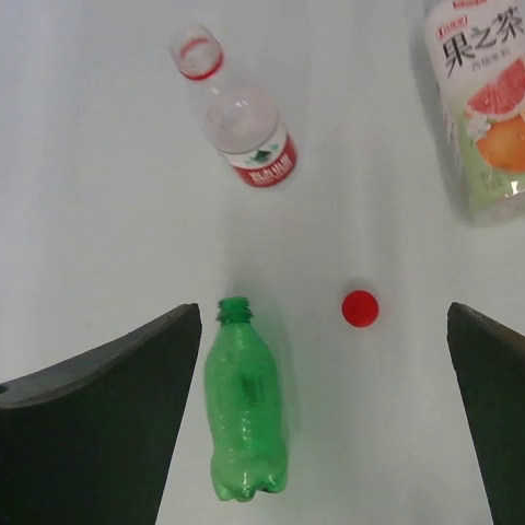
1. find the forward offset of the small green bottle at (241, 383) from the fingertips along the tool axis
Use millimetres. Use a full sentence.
The forward distance from the fingertips along the tool axis to the small green bottle at (241, 383) is 61 mm.
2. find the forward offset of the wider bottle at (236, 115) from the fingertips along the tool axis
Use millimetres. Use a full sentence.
The forward distance from the fingertips along the tool axis to the wider bottle at (236, 115) is 198 mm.
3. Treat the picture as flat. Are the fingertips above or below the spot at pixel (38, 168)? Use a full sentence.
The fingertips appear below the spot at pixel (38, 168) in the picture.
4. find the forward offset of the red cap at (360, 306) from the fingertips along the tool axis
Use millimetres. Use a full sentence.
The forward distance from the fingertips along the tool axis to the red cap at (360, 306) is 124 mm.
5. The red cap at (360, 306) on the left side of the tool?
no
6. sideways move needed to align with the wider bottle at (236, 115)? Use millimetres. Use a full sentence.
The lateral shift required before the jaws line up with the wider bottle at (236, 115) is 63 mm to the left.
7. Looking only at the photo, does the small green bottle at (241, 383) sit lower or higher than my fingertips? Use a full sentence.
In the photo, the small green bottle at (241, 383) appears lower than the fingertips.
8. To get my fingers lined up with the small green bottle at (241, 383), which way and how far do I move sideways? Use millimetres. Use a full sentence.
The side-to-side move that centers the gripper on the small green bottle at (241, 383) is 66 mm to the left.
